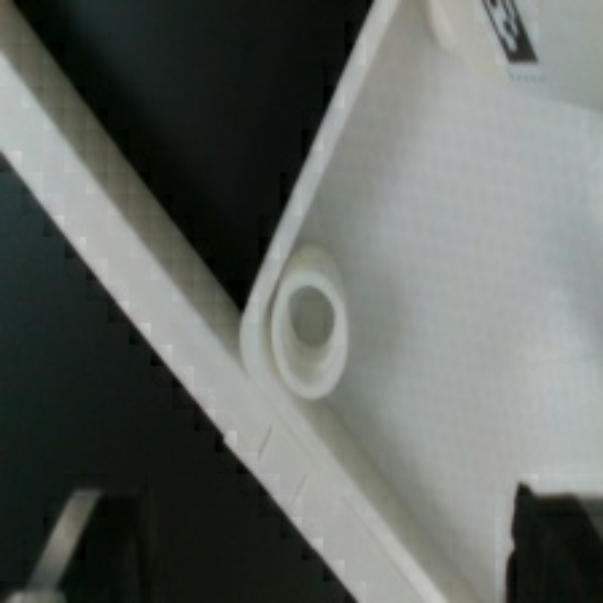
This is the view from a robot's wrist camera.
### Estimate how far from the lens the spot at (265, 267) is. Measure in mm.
Close to 176 mm.

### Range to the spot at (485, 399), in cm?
Maybe 20.1 cm.

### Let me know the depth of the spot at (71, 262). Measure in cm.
Close to 20.9 cm.

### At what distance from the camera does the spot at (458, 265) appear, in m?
0.193 m, roughly.

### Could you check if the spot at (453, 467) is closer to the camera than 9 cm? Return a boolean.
False

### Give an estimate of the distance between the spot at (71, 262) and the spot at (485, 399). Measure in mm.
About 203 mm.

